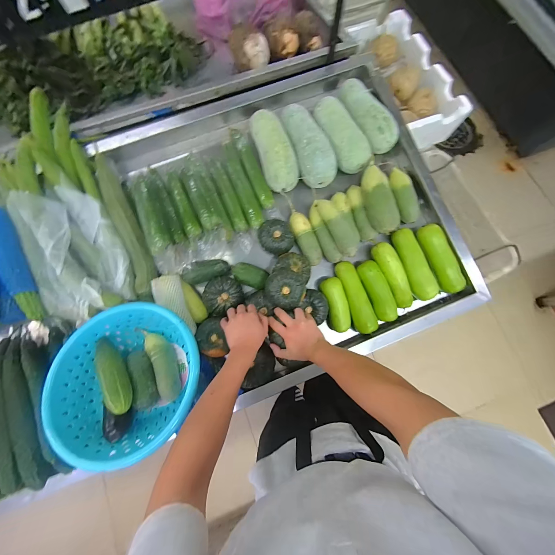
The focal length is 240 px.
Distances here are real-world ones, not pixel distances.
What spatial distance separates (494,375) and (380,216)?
1.752 m

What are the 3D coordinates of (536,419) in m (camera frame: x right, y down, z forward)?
(1.610, 0.882, 1.510)

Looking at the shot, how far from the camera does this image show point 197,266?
0.684 metres

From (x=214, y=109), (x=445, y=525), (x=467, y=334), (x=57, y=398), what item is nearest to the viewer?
(x=445, y=525)

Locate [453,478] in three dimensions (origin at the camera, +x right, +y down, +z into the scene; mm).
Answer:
(157, 179, 217)

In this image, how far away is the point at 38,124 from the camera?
0.643m

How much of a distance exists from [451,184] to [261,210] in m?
0.938

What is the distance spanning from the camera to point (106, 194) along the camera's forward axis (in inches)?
26.50

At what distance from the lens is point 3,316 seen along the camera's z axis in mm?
639

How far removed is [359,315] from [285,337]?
0.251 metres

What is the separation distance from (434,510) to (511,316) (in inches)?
74.85

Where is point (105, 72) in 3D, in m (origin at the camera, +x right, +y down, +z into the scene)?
(-0.570, -0.676, 0.804)

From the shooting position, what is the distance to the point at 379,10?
102.3cm

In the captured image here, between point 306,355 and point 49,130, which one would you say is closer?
point 306,355

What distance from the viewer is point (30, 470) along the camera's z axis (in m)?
0.528

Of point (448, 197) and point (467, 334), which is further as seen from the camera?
point (467, 334)

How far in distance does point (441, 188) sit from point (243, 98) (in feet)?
3.171

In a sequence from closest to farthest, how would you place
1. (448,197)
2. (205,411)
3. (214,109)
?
(205,411) → (214,109) → (448,197)

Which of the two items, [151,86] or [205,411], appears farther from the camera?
[151,86]

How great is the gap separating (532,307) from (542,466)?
1935 mm

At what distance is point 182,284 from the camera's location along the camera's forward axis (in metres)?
0.669

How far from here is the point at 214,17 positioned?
0.922 metres

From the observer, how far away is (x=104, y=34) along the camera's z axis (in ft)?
3.265
